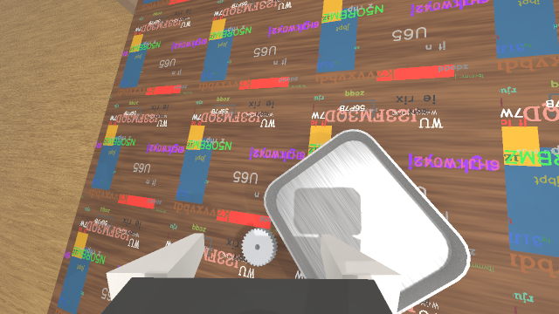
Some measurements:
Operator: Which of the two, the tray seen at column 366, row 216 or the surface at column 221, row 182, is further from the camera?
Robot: The surface at column 221, row 182, it's more distant.
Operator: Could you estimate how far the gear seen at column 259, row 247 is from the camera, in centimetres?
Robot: Maybe 26.1 cm.
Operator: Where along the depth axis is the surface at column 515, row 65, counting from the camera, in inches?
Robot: I'd say 9.0 in.
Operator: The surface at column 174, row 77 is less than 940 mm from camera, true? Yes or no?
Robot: yes
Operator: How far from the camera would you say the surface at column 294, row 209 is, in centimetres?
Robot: About 26.7 cm from the camera.
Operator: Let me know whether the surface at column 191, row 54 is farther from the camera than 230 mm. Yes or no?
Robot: yes
